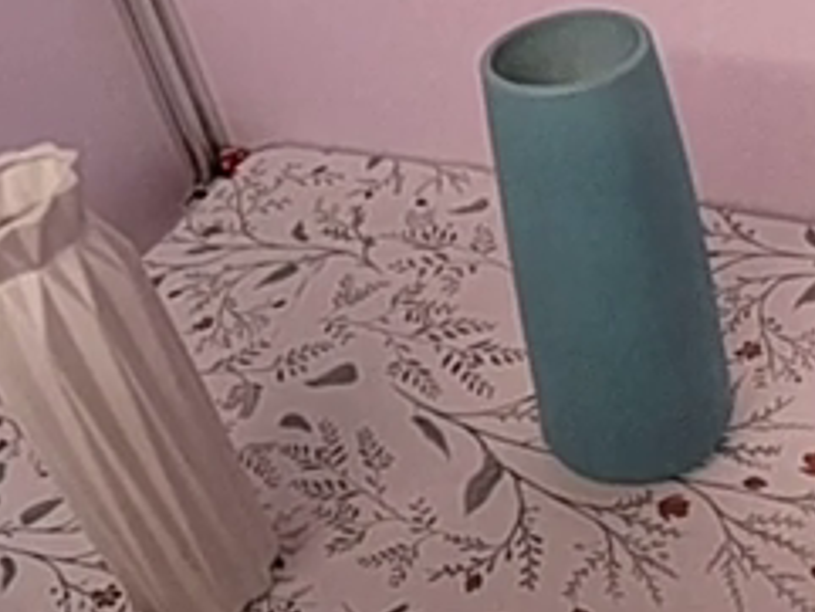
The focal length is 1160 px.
If the picture were mirrored top-to-bottom, would the white ribbed vase seen at (x=82, y=360) then sit nearer the top edge than the teal vase seen at (x=603, y=224)?
A: yes
B: no
A
If the teal vase seen at (x=603, y=224) and the white ribbed vase seen at (x=82, y=360) traded places, would the white ribbed vase seen at (x=82, y=360) then be on the left or right of the teal vase seen at (x=603, y=224) in the photo?
A: left
B: right
B
On the horizontal interval spanning the centers of the teal vase seen at (x=603, y=224) and the white ribbed vase seen at (x=82, y=360), which end, left or right, is the teal vase seen at (x=603, y=224) at?
A: right
B: left
A
